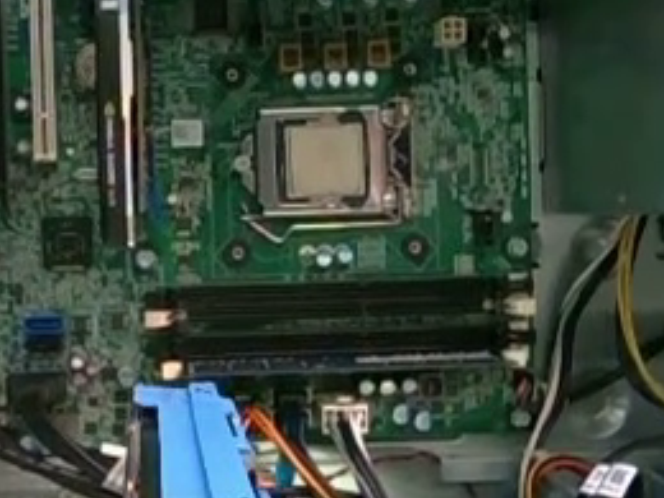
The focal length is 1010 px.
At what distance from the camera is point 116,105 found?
34.7 cm

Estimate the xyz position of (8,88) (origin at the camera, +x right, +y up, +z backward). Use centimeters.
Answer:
(-13.3, 6.7, -40.3)

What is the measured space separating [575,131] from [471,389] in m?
0.12

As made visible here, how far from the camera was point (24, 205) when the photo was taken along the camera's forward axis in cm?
40.8

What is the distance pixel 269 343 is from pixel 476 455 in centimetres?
10.4

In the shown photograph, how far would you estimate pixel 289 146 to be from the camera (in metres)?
0.42

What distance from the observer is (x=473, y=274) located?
0.44 meters

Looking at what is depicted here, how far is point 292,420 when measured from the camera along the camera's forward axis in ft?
1.33

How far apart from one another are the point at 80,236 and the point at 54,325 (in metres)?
0.04

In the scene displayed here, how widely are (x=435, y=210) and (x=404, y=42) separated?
72 mm

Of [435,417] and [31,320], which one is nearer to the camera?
[31,320]

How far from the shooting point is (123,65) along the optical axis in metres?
0.35

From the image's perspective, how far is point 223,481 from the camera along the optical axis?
0.17 m

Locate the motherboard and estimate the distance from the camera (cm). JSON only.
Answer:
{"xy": [300, 70], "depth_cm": 42.7}

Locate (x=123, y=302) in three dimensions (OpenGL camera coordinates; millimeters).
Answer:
(-87, -23, -417)

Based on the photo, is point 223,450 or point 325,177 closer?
point 223,450

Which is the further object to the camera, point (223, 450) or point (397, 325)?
point (397, 325)

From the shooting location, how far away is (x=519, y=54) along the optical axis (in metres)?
0.44
